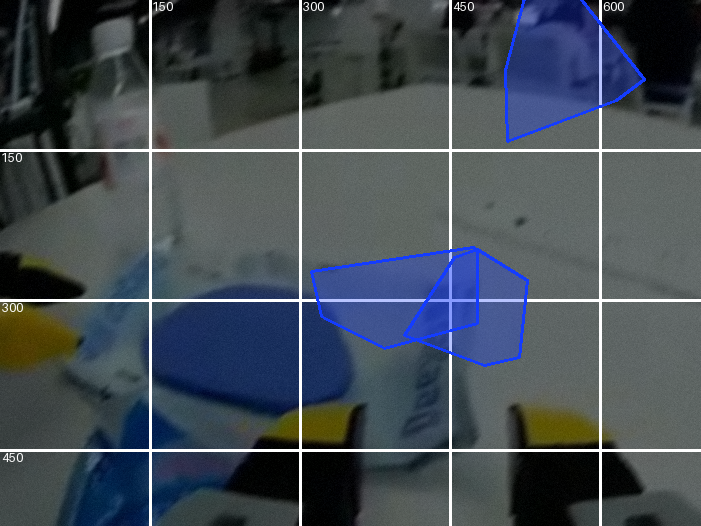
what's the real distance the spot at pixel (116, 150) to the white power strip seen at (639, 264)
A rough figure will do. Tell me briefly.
Approximately 354 mm.
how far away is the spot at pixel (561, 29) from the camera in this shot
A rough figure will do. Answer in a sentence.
The depth is 1770 mm.
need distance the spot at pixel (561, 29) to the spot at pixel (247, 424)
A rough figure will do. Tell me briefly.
Roughly 2456 mm.
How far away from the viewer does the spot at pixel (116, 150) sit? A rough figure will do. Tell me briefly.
235 mm.
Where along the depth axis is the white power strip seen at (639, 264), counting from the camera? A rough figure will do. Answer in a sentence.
I'd estimate 206 mm.
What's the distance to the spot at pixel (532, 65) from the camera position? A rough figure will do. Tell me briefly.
Estimated at 2010 mm.
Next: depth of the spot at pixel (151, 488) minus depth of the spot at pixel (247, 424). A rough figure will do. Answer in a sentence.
My estimate is -40 mm.
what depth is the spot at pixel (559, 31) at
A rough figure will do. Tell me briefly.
Estimated at 1777 mm.
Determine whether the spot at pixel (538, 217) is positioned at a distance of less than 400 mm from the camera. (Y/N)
Y
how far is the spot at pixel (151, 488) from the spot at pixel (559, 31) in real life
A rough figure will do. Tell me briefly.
Around 2494 mm, point to point.
